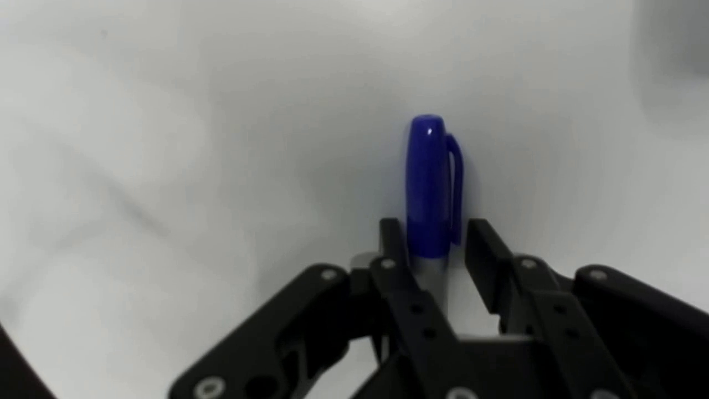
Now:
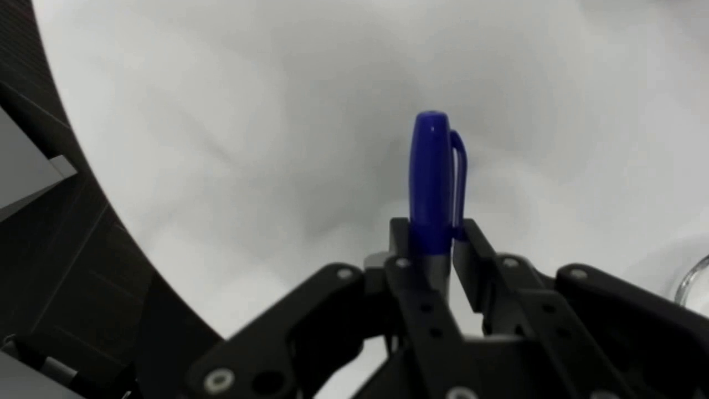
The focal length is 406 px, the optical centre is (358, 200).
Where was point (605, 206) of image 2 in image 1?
hidden
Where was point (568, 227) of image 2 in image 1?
hidden
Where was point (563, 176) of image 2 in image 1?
hidden
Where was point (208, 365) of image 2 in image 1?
on the gripper
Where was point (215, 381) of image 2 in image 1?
on the gripper
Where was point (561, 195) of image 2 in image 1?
hidden
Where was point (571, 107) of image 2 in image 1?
[623, 219]
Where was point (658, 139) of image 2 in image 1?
out of view
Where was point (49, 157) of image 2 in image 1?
out of view
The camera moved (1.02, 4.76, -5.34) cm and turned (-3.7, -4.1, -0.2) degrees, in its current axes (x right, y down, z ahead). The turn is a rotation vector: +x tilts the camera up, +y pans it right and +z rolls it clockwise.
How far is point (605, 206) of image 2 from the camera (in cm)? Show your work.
In image 1: hidden, so can't triangulate
Depth ≈ 23.7 cm
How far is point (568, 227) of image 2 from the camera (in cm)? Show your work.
In image 1: hidden, so can't triangulate
Depth ≈ 24.4 cm
